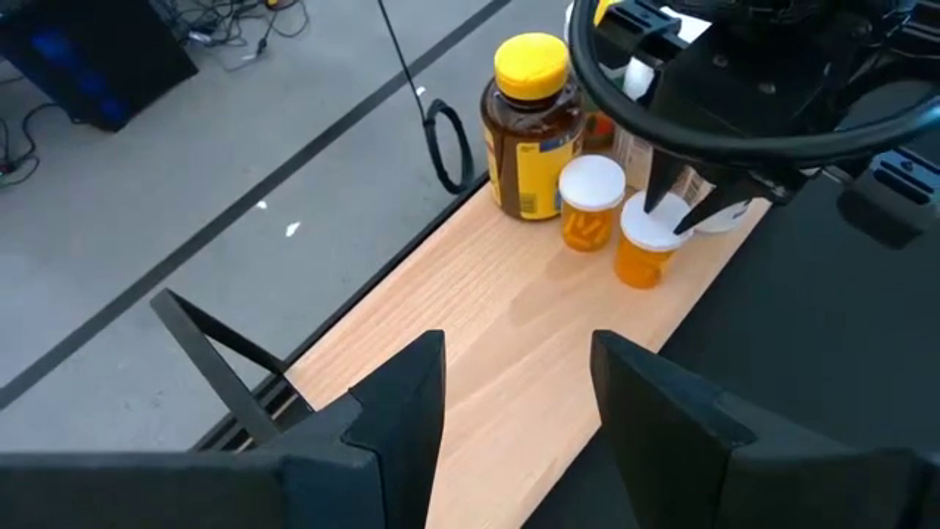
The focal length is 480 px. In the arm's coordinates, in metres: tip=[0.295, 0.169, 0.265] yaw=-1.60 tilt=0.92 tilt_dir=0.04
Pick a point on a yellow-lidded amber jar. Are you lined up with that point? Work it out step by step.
Yellow-lidded amber jar: pixel (532, 127)
Spot straight below the gripper: (522, 487)
Error right in the image ≈ 0.017 m
Error up in the image ≈ 0.204 m
Image right, in the arm's axes = (cos(yaw), sin(yaw)) = (cos(-1.60), sin(-1.60)) = (-0.029, -1.000)
Image up, in the arm's axes = (-sin(yaw), cos(yaw)) = (1.000, -0.029)
Move = error right * image right + error up * image up = 0.017 * (-0.029, -1.000) + 0.204 * (1.000, -0.029) = (0.204, -0.023) m
Target = tip + move = (0.295, 0.169) + (0.204, -0.023) = (0.499, 0.146) m
Length of the move = sqrt(0.204^2 + (-0.023)^2) = 0.205 m
Lined up (within 0.02 m)? 0.205 >= 0.02, so no
